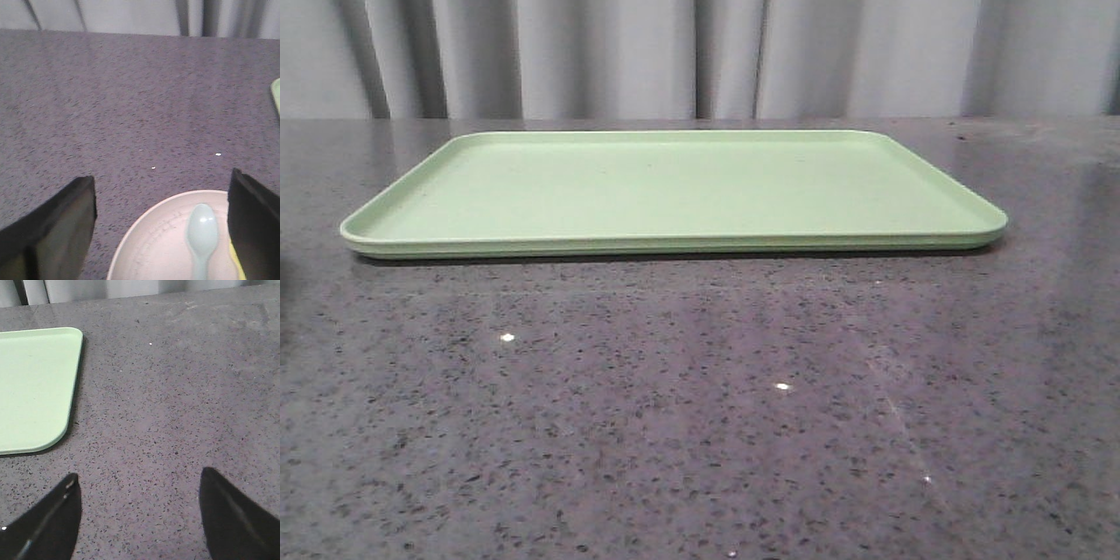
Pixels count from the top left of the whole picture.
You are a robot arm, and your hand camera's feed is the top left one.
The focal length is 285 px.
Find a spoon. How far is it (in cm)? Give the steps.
Position in the image: (202, 233)
Edges: (186, 241), (217, 241)
Apparent span = 217 - 186 = 31 px
True span ≈ 3.1 cm
Depth = focal length × true span / apparent span = 285 × 3.1 / 31 = 28.5 cm
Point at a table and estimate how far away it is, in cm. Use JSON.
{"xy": [119, 104], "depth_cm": 43.6}
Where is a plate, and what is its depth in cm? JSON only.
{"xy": [160, 244], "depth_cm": 29.6}
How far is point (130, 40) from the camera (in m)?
0.563
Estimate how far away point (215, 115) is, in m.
0.418
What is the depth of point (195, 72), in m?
0.491
